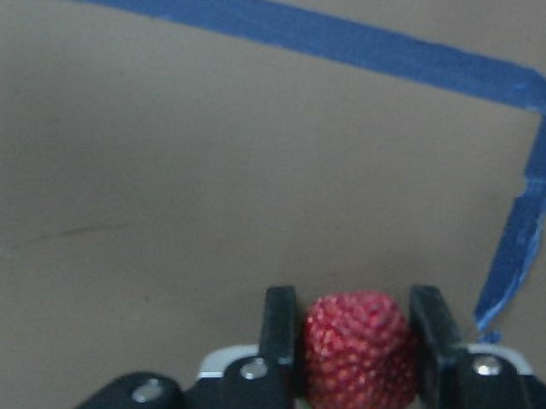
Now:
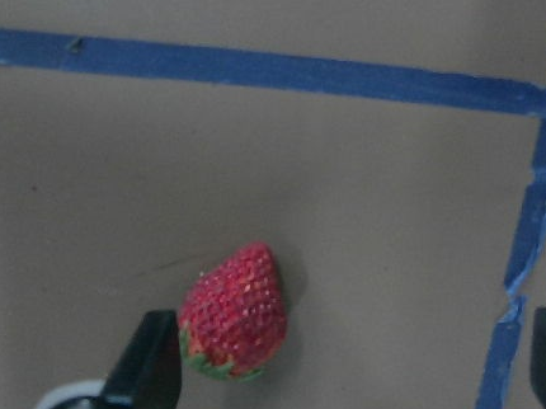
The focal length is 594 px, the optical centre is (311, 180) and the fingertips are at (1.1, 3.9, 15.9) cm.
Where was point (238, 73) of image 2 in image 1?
[182, 8]
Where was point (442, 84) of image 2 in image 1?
[425, 56]
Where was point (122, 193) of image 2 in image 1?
[31, 137]
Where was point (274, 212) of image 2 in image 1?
[208, 186]
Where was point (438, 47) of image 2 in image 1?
[427, 11]
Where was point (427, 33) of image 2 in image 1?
out of view
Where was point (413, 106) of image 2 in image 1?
[388, 78]
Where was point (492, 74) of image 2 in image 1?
[488, 52]
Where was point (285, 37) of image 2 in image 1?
out of view
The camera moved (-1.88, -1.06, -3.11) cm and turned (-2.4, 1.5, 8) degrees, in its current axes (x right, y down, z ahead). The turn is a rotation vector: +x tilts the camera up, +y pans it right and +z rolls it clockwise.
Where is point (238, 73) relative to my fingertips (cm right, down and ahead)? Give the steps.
Same point in image 1: (182, 8)
Lens distortion: small
Without the rotation = (182, 8) rotated by (2.4, -1.5, -8) degrees = (139, 1)
Disparity in x = 139 - 238 = -99 px
Pixels from centre = 139 - 311 = -172 px
Depth = (focal length * move right - pixels from centre * move ahead) / disparity = (594 * (-1.88) - (-172) * (-3.11)) / (-99) = (-1116.72 - 534.92) / (-99) = -1651.64 / (-99) = 16.7 cm
Right of the camera = (x - centre x) * depth / focal length = (238 - 311) * 16.7 / 594 = -2.1 cm
Down from the camera = (y - centre y) * depth / focal length = (73 - 180) * 16.7 / 594 = -3.0 cm
From the fingertips = (right, down, depth) - fingertips = (-2.1, -3.0, 16.7) - (1.1, 3.9, 15.9) = (-3.2, -6.9, 0.8) cm
If I closed now, would that point be between the fingertips? no
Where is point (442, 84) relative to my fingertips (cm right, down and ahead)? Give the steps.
Same point in image 1: (425, 56)
Lens distortion: small
Without the rotation = (425, 56) rotated by (2.4, -1.5, -8) degrees = (390, 17)
Disparity in y = 17 - 84 = -67 px
Pixels from centre = 17 - 180 = -163 px
Depth = (focal length * move down - pixels from centre * move ahead) / disparity = (594 * (-1.06) - (-163) * (-3.11)) / (-67) = (-629.64 - 506.93) / (-67) = -1136.57 / (-67) = 17.0 cm
Right of the camera = (x - centre x) * depth / focal length = (442 - 311) * 17.0 / 594 = 3.7 cm
Down from the camera = (y - centre y) * depth / focal length = (84 - 180) * 17.0 / 594 = -2.7 cm
From the fingertips = (right, down, depth) - fingertips = (3.7, -2.7, 17.0) - (1.1, 3.9, 15.9) = (2.6, -6.6, 1.1) cm
If I closed now, would that point be between the fingertips? no
